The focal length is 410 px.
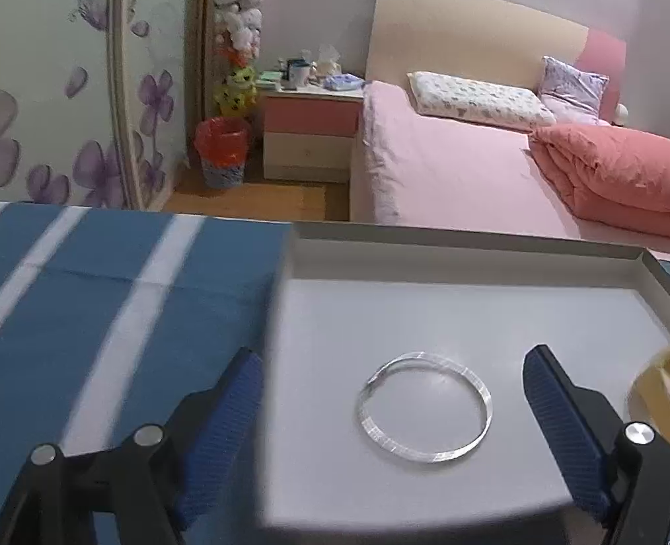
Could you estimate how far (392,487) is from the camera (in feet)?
0.571

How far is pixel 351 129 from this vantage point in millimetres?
1755

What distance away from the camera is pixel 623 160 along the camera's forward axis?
0.921 metres

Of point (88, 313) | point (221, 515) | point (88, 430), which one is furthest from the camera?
point (88, 313)

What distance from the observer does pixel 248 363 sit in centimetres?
10.6

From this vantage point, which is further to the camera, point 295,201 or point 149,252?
point 295,201

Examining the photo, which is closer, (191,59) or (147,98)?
(147,98)

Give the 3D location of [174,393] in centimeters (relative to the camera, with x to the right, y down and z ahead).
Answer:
(-9.1, 6.7, 20.8)

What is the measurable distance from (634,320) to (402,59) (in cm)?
187.6

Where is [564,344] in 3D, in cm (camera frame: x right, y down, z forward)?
(15.9, 5.3, 24.9)

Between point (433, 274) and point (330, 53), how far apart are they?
178.0cm

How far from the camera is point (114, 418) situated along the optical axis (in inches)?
7.43

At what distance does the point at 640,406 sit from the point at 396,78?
196.2 centimetres

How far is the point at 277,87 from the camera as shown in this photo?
5.507ft

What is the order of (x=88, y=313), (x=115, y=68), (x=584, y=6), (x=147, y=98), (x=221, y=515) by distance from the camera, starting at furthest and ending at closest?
(x=584, y=6), (x=147, y=98), (x=115, y=68), (x=88, y=313), (x=221, y=515)

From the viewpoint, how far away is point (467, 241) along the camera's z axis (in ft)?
0.972

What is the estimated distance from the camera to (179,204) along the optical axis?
68.20 inches

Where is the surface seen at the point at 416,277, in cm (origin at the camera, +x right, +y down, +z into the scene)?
(6.0, 0.4, 29.4)

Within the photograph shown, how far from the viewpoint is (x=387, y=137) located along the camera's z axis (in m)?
1.338

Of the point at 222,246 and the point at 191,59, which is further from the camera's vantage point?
the point at 191,59

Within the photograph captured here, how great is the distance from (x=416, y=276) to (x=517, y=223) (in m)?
0.811

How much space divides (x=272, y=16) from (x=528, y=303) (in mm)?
2007

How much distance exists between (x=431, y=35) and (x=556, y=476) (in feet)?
6.634
